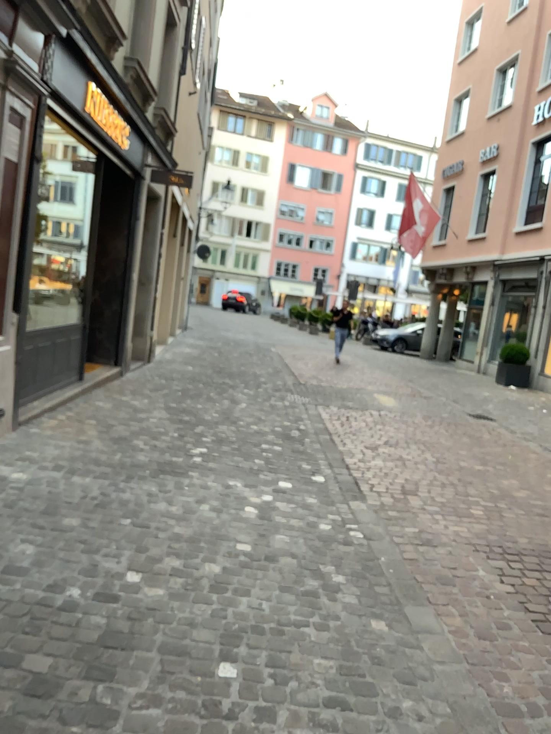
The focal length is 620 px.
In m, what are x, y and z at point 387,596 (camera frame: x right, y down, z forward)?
(0.55, 1.16, 3.01)

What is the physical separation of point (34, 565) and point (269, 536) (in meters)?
1.33

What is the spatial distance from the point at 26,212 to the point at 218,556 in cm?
301

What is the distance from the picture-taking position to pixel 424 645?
2.61 m

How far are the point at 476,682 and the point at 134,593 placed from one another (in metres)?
1.43

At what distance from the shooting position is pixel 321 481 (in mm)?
4875

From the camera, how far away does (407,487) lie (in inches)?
194

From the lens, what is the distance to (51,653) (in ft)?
7.05

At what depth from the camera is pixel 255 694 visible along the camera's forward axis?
6.91 feet

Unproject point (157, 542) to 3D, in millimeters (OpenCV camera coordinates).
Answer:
(-609, 956, 3221)

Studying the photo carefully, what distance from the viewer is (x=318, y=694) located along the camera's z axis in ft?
7.09

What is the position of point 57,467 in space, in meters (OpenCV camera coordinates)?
(-1.45, 0.72, 4.12)

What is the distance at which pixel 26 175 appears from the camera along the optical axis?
4539mm

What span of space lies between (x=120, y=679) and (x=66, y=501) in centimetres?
165

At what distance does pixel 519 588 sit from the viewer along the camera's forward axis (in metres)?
3.28

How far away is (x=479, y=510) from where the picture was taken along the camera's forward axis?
4578 mm
